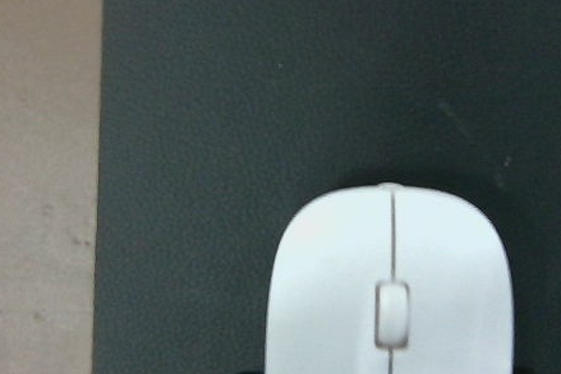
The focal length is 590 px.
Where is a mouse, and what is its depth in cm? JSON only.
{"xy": [390, 345], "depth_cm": 13.5}
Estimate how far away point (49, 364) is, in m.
0.163
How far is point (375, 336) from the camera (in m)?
0.136
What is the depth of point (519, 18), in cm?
14.0
